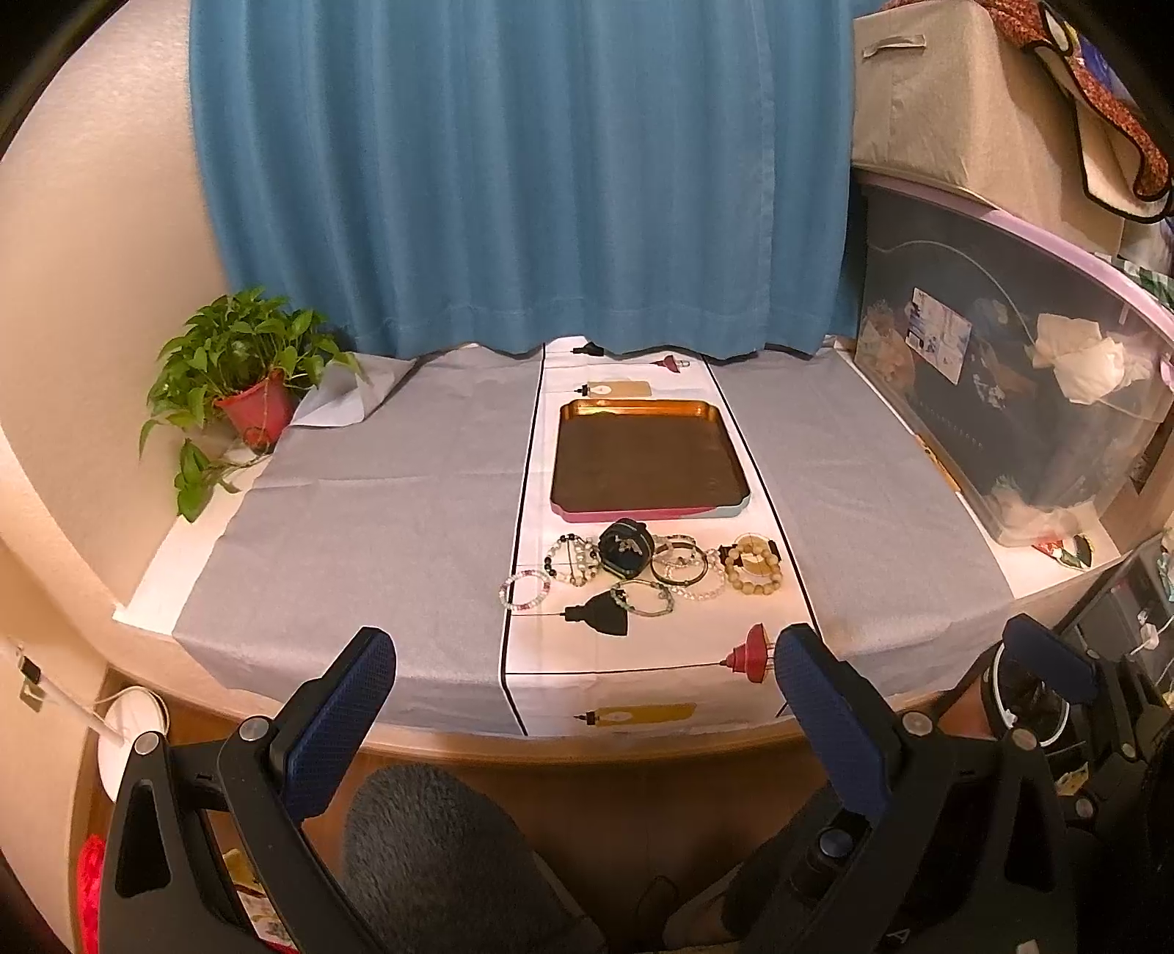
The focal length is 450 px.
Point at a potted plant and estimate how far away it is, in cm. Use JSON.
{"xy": [246, 381], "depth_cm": 63.7}
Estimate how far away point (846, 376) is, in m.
0.81
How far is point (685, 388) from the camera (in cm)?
79.0
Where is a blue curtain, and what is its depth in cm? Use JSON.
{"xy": [514, 168], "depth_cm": 62.8}
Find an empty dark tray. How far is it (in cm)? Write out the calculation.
Position in the image: (646, 458)
Opposite edges: (554, 459), (738, 457)
Size in the image = √((738 − 554)² + (459 − 457)²) = 184 px
Physical size ≈ 26.8 cm
Distance from the camera = focal length × physical size ÷ size in the image = 450 × 26.8 ÷ 184 = 65.5 cm
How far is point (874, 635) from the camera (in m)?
0.41
